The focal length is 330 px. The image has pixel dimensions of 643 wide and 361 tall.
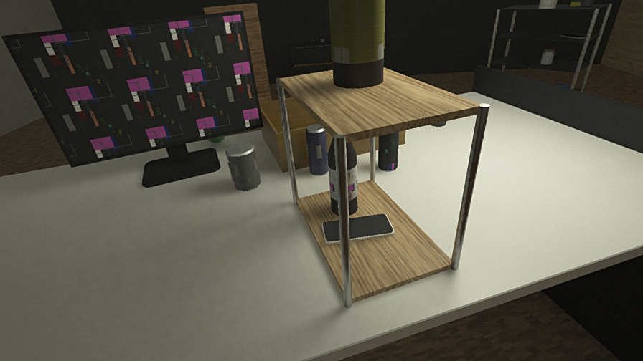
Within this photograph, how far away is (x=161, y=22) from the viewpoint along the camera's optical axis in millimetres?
820

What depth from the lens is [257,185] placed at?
2.856 ft

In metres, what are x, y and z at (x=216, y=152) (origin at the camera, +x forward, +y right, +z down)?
(1.069, -0.343, -0.093)

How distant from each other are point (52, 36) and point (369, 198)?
2.701 ft

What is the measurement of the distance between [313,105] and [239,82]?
552 mm

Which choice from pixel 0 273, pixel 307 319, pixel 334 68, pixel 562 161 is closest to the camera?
pixel 307 319

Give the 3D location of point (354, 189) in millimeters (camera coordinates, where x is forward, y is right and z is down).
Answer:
(696, 69, 19)

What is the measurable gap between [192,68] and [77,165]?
41.3cm

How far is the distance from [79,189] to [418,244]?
3.089 feet

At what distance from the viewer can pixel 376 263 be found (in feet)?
1.950

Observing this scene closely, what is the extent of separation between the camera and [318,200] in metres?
0.782

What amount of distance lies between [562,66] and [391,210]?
2.170 meters

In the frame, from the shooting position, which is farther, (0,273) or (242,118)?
(242,118)

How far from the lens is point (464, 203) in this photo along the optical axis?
507 millimetres

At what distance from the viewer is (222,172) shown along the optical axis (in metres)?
0.964

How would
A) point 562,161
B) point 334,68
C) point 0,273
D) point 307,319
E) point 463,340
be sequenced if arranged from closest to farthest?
1. point 307,319
2. point 334,68
3. point 0,273
4. point 562,161
5. point 463,340

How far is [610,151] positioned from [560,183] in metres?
0.258

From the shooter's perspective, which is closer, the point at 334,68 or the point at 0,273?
the point at 334,68

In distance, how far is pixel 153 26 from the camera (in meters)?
0.817

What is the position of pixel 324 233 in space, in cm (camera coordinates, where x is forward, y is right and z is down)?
(66.2, 0.7, 10.8)

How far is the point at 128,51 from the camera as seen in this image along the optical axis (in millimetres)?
822

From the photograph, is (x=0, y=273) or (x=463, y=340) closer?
(x=0, y=273)

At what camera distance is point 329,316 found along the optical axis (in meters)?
0.520
